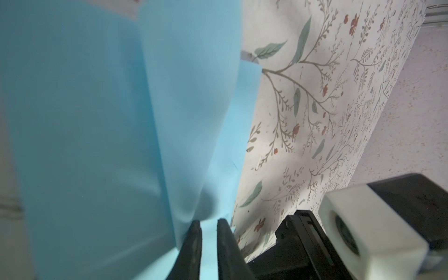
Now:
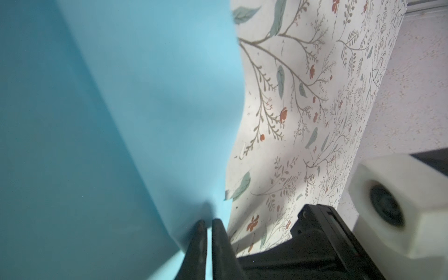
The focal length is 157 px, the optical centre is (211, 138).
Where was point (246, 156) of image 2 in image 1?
[261, 167]
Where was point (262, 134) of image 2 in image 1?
[275, 148]
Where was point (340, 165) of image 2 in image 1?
[343, 172]
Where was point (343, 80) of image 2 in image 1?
[353, 95]
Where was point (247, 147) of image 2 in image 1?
[262, 160]
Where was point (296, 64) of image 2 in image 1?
[311, 85]
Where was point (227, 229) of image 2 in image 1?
[236, 229]
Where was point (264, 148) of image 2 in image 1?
[276, 160]
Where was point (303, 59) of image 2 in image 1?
[318, 80]
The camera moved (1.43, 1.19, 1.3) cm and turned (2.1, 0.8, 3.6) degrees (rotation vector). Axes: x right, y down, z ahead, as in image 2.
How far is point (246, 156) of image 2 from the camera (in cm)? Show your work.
Match in image 1: (261, 167)
Lens distortion: small
Without the rotation = (261, 167) rotated by (-2.1, -0.8, -3.6) degrees = (261, 170)
Disparity in x = 261 - 246 = 15 px
Pixels from centre = 261 - 211 = 50 px
Depth = (focal length · move right - pixels from centre · move ahead) / disparity = (157 · 1.43 - 50 · 1.3) / 15 = (224.51 - 65) / 15 = 159.51 / 15 = 10.6 cm
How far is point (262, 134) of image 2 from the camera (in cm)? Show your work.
Match in image 1: (275, 148)
Lens distortion: small
Without the rotation = (275, 148) rotated by (-2.1, -0.8, -3.6) degrees = (273, 150)
Disparity in y = 150 - 134 = 16 px
Pixels from centre = 150 - 138 = 12 px
Depth = (focal length · move down - pixels from centre · move ahead) / disparity = (157 · 1.19 - 12 · 1.3) / 16 = (186.83 - 15.6) / 16 = 171.23 / 16 = 10.7 cm
